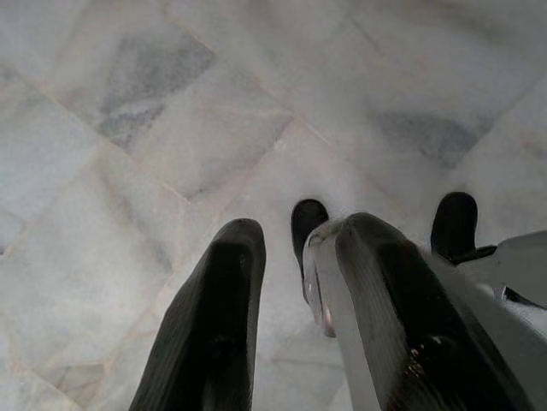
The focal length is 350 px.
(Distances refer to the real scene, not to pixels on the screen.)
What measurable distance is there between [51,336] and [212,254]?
2.543 ft

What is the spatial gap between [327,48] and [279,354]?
0.574 meters

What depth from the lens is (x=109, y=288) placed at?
66.5cm

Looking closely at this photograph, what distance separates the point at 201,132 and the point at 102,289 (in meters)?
0.356

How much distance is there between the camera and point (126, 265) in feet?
2.169

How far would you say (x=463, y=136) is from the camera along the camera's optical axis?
629 millimetres

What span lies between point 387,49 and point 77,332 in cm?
79.1

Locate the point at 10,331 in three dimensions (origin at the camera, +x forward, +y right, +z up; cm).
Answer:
(67.9, -52.2, -24.7)

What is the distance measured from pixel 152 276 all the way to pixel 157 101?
0.329 m

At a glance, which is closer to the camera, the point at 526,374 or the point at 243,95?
the point at 526,374

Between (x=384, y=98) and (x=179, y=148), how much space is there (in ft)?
1.269

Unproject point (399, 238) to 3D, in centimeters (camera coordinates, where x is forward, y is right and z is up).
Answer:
(8.3, 2.9, -0.8)

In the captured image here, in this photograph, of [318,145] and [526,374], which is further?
[318,145]

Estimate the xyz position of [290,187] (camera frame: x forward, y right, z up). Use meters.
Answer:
(0.643, 0.024, 0.034)

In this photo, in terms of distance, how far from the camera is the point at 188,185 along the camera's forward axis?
2.129ft

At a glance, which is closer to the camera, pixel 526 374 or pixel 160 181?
pixel 526 374

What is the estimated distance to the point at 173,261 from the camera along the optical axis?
65.6 centimetres

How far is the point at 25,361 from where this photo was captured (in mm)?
680

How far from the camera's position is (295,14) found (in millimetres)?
627

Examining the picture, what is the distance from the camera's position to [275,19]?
62.9cm

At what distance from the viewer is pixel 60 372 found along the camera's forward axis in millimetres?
678
